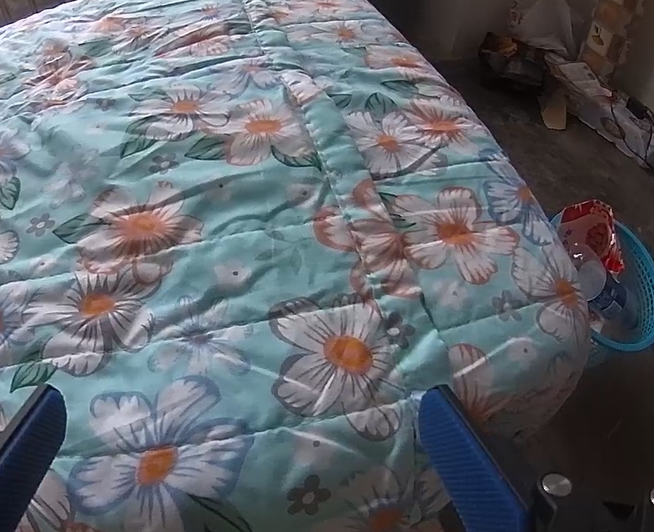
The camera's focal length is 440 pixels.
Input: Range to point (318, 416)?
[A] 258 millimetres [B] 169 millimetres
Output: B
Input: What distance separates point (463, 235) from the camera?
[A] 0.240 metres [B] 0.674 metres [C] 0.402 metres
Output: A
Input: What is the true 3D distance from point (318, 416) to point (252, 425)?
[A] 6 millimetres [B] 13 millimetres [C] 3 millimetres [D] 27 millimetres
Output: D
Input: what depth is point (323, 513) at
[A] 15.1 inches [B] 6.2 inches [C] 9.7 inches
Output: B
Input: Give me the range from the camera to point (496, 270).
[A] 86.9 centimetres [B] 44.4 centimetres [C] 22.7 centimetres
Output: C
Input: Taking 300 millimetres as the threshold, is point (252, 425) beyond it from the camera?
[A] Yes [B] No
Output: B
